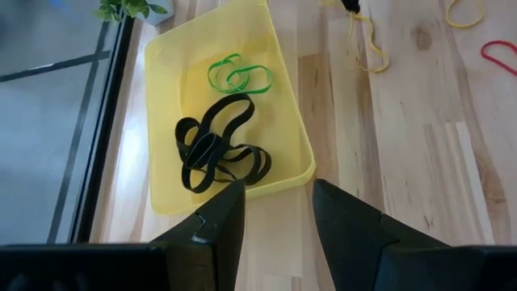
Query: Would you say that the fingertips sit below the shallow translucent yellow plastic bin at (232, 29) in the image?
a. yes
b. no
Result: a
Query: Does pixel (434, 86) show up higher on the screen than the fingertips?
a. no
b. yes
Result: b
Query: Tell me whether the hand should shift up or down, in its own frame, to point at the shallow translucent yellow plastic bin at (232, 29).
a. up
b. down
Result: a
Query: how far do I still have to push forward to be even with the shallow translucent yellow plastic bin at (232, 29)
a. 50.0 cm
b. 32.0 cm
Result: b
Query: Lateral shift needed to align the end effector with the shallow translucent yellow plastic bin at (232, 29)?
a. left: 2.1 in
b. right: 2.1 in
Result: a
